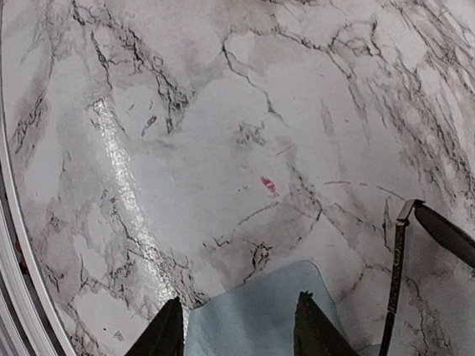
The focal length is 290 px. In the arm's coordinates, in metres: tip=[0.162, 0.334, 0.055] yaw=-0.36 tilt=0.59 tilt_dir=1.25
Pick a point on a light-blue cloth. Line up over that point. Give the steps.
Light-blue cloth: pixel (241, 331)
Where the gripper would land: (240, 281)
Error right in the image ≈ 0.000 m
Error up in the image ≈ -0.029 m
Image right, in the arm's axes = (cos(yaw), sin(yaw)) = (cos(-0.36), sin(-0.36)) = (0.936, -0.352)
Image up, in the arm's axes = (-sin(yaw), cos(yaw)) = (0.352, 0.936)
Move = error right · image right + error up · image up = 0.000 · (0.936, -0.352) + (-0.029) · (0.352, 0.936) = (-0.010, -0.027) m
Target = tip + move = (0.162, 0.334) + (-0.010, -0.027) = (0.152, 0.307) m
Length of the move = √((-0.010)² + (-0.027)²) = 0.029 m
Already lined up (within 0.02 m)? 0.029 ≥ 0.02, so no
